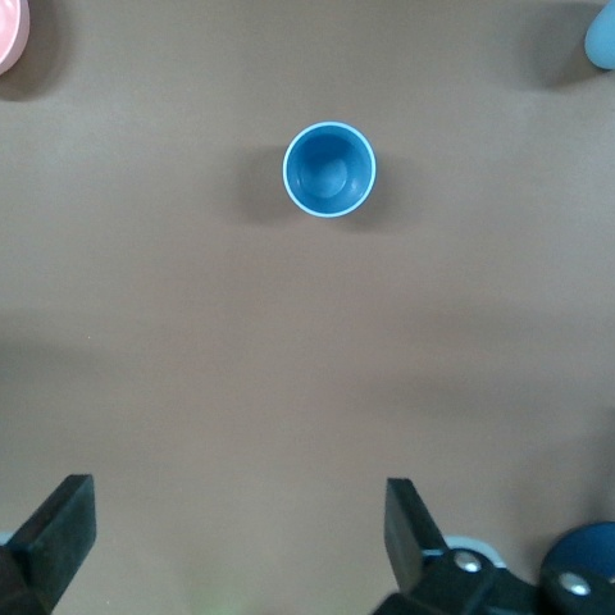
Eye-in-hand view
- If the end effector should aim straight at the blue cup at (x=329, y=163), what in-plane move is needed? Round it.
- Translate 7 centimeters to the right and 17 centimeters up.
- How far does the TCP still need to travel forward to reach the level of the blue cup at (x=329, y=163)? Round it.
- Approximately 38 centimeters.
